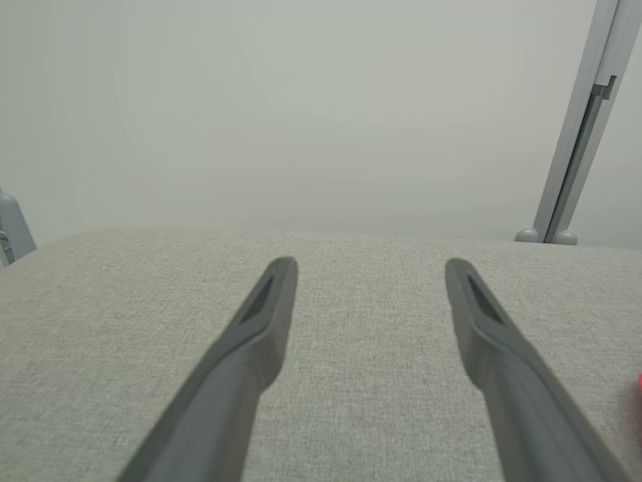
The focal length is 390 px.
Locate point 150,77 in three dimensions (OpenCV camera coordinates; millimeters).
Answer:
(-258, -251, 637)

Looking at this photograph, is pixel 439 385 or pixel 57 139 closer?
pixel 439 385

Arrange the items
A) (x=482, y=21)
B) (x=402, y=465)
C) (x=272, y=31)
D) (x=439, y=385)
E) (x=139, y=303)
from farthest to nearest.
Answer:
(x=272, y=31) → (x=482, y=21) → (x=139, y=303) → (x=439, y=385) → (x=402, y=465)

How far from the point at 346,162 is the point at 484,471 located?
0.534 metres

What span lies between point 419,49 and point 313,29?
0.153 meters

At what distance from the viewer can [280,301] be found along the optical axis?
0.089 meters

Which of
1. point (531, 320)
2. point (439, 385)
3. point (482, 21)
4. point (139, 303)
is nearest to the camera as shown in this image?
point (439, 385)

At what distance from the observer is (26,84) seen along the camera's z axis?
0.677 metres

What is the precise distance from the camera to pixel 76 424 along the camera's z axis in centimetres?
21.3

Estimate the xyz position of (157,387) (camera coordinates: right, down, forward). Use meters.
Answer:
(-0.090, 0.082, 0.231)

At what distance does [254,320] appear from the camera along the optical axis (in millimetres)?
83

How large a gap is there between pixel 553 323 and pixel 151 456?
0.269m

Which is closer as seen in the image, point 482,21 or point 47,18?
point 482,21

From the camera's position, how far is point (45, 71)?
661 millimetres

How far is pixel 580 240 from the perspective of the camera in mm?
642

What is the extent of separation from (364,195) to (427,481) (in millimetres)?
536

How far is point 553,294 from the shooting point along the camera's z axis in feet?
0.935

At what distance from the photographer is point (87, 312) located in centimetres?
29.7

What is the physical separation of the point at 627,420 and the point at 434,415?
4.14 inches

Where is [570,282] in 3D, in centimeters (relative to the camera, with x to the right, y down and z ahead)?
(21.0, 3.5, 30.0)

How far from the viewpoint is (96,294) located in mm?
317

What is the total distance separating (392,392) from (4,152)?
2.735 feet

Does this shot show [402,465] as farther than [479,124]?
No
